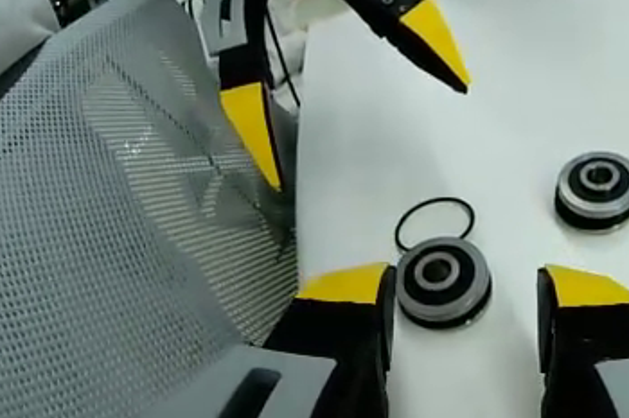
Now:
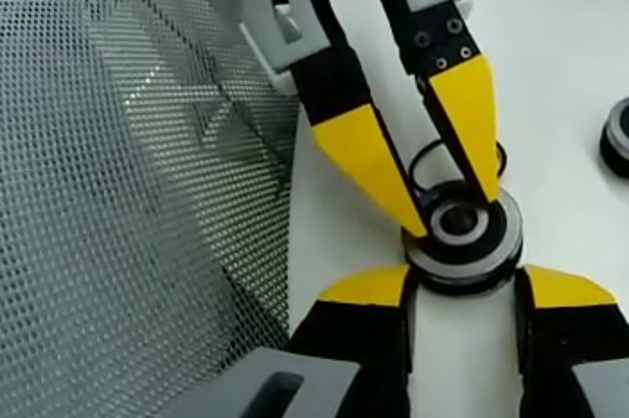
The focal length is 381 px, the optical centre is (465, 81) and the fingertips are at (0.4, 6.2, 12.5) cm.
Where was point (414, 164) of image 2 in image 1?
[399, 226]
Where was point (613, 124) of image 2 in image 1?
[562, 184]
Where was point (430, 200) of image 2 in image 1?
[413, 255]
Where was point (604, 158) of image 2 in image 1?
[558, 212]
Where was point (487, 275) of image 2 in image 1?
[460, 314]
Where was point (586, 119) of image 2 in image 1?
[542, 176]
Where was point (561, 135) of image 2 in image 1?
[521, 193]
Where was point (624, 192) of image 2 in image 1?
[579, 239]
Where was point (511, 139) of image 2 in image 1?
[476, 197]
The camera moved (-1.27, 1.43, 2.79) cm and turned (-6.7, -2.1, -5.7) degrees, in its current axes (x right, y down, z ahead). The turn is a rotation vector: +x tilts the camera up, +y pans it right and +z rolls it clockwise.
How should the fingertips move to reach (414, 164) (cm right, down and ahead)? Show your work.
In image 1: (399, 226)
Lens distortion: too large to triangulate
Depth ≈ 17.2 cm
Right of the camera = (x − centre x) × depth / focal length = (414 − 465) × 17.2 / 381 = -2.3 cm
Down from the camera = (y − centre y) × depth / focal length = (164 − 81) × 17.2 / 381 = 3.7 cm
Offset = (right, down, depth) − fingertips = (-2.3, 3.7, 17.2) − (0.4, 6.2, 12.5) = (-2.7, -2.5, 4.7) cm
Between the fingers? no
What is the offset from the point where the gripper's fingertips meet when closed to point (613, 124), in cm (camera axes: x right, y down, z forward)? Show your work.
In image 1: (562, 184)
Lens distortion: too large to triangulate
Depth ≈ 15.0 cm
Right of the camera ≈ 6.2 cm
Down from the camera ≈ 1.8 cm
Offset = (right, down, depth) − fingertips = (6.2, 1.8, 15.0) − (0.4, 6.2, 12.5) = (5.8, -4.4, 2.5) cm
Between the fingers? no
